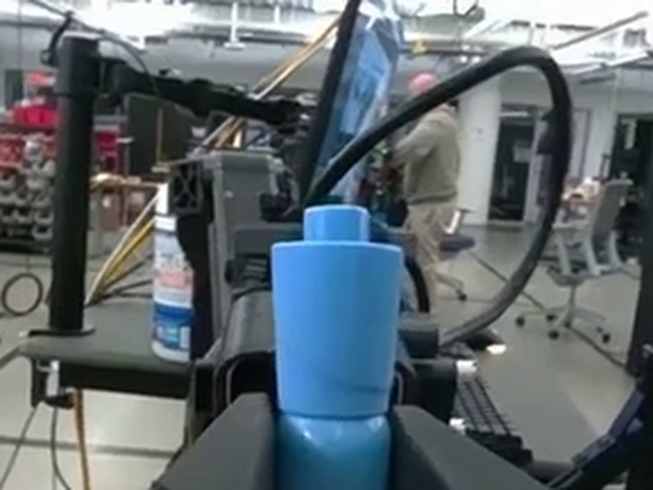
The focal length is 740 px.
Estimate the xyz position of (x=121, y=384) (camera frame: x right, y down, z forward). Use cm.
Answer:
(-26.7, 18.1, 92.4)

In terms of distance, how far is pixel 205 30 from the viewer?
5269 millimetres

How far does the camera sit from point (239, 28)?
17.169ft

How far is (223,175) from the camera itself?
44.3cm

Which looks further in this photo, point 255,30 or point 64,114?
point 255,30

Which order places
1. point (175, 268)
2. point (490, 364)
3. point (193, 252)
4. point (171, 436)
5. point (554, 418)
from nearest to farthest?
point (193, 252) → point (175, 268) → point (554, 418) → point (490, 364) → point (171, 436)

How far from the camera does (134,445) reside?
2735mm

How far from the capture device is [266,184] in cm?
45.2

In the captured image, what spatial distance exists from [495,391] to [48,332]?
0.636 m

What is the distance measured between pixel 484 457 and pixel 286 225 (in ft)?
1.148

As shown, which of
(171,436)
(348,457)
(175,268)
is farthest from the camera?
(171,436)

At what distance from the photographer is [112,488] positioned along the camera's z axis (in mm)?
2397

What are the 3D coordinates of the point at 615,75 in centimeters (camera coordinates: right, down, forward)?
(192.9, -112.4, 518.2)

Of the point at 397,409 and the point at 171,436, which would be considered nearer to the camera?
the point at 397,409

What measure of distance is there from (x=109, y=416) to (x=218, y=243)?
9.158ft

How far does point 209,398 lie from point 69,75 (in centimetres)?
74.4

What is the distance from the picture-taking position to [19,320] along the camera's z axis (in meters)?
4.064

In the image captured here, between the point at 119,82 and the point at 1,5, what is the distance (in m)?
4.923

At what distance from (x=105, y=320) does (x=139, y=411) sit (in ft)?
7.098

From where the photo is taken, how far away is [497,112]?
17.500 ft

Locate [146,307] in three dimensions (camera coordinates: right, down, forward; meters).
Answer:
(-0.276, 0.095, 1.101)

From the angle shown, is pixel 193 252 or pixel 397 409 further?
pixel 193 252

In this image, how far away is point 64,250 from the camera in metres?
0.951
